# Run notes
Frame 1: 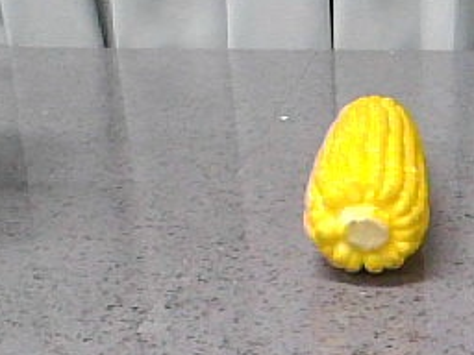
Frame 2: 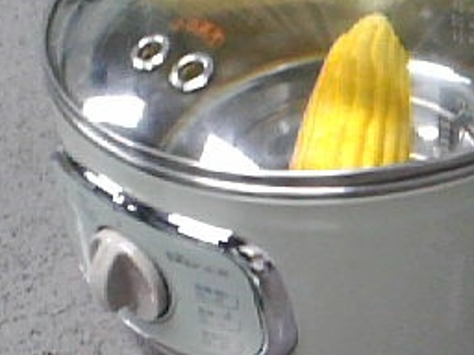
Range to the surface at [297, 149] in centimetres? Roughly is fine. 39
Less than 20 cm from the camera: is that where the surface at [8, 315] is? No.
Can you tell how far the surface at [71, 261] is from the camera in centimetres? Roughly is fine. 48
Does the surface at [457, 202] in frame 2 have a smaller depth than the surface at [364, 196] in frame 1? Yes.
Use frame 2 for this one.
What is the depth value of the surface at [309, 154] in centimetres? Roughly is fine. 38
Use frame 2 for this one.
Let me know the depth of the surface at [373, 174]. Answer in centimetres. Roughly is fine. 29
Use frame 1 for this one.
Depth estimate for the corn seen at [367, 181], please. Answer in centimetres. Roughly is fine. 35
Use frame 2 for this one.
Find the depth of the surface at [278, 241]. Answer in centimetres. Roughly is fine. 30
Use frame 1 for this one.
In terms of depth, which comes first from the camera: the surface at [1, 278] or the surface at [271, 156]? surface at [1, 278]
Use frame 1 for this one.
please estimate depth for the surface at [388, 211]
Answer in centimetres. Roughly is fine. 35
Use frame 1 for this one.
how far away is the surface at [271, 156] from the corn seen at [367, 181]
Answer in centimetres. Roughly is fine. 17
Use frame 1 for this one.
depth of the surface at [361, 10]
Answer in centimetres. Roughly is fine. 76
